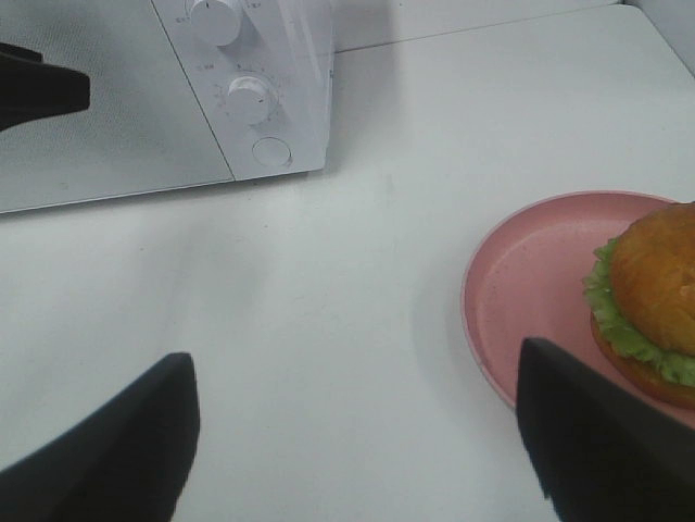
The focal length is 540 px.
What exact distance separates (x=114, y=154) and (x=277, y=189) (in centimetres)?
15.2

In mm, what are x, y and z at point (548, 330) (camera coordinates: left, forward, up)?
(-142, 387, -62)

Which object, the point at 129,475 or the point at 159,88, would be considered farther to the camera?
the point at 159,88

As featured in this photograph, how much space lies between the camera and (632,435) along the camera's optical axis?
77mm

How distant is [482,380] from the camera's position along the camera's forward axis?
1.237 ft

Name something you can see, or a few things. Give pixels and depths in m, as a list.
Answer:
- burger (657, 299): 0.296 m
- pink plate (532, 283): 0.412 m

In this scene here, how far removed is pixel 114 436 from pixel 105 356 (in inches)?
15.86

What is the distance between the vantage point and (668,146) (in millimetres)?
487

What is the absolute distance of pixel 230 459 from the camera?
37.2 centimetres

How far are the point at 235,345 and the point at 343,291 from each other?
0.096 metres

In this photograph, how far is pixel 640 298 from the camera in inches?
12.09

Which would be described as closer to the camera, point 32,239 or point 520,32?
point 32,239

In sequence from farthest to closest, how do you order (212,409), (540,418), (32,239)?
(32,239) → (212,409) → (540,418)

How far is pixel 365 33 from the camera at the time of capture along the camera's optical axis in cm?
70.1

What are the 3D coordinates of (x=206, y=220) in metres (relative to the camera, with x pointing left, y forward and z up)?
(0.137, 0.529, 0.021)

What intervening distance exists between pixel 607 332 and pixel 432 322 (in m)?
0.122

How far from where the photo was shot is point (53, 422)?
16.30 inches

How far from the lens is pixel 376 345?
40.9 cm
